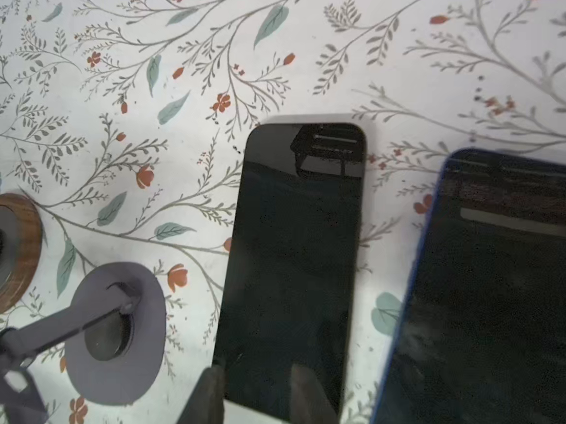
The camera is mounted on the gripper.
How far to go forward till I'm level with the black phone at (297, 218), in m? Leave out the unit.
0.099
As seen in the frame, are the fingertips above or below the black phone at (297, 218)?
below
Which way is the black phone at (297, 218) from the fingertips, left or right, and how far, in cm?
right by 2.5
